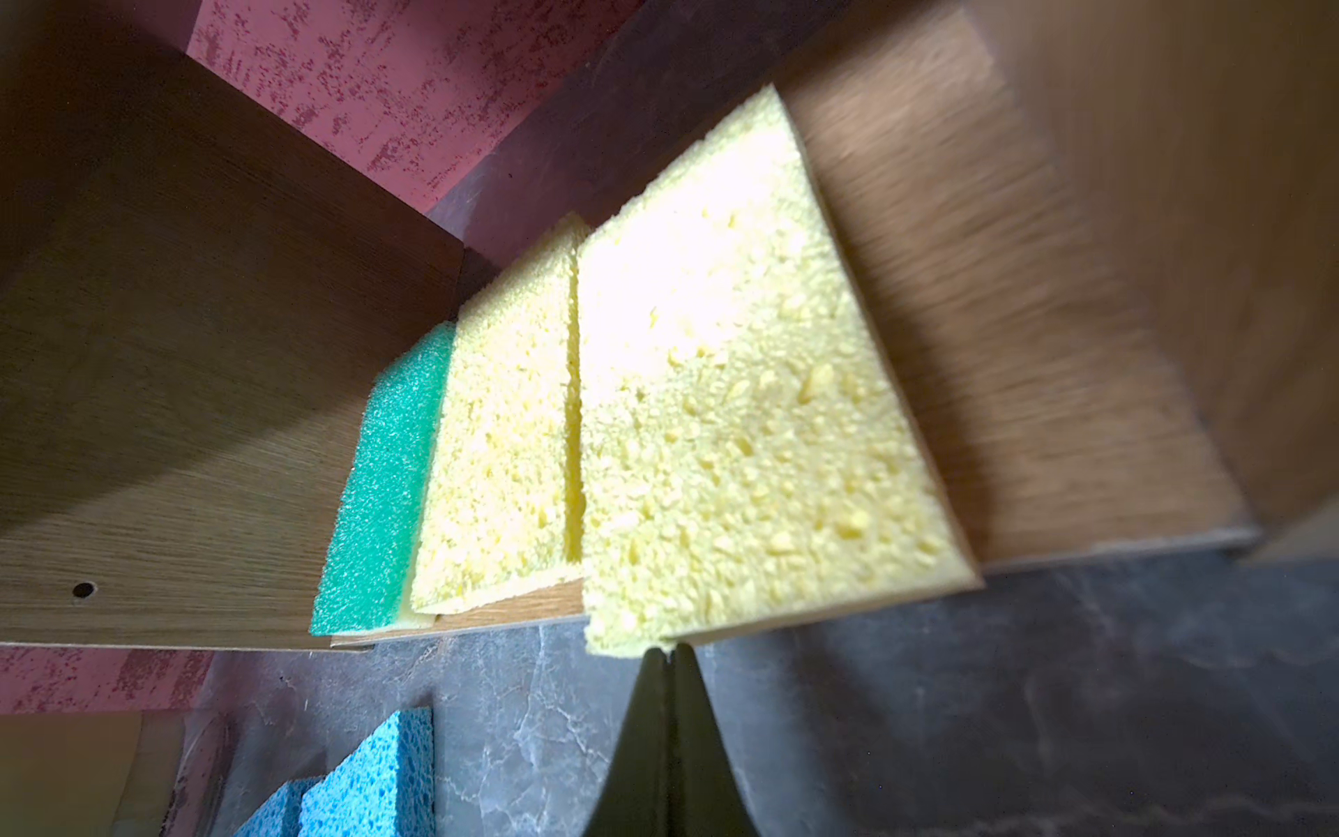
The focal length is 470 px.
For my lab report, what is the width of the bright yellow sponge at pixel (764, 510)? Use millimeters.
Answer:
about 72 millimetres
Please report the distance between the lens and the bright yellow sponge at pixel (764, 510). Use millimeters.
Answer:
about 86 millimetres
What is the direct line distance between the green sponge at pixel (369, 559) and the bright yellow sponge at pixel (764, 510)? Use millimeters.
Answer:
about 162 millimetres
Report the depth value at the blue sponge at pixel (374, 797). Use millimeters.
Answer:
about 171 millimetres
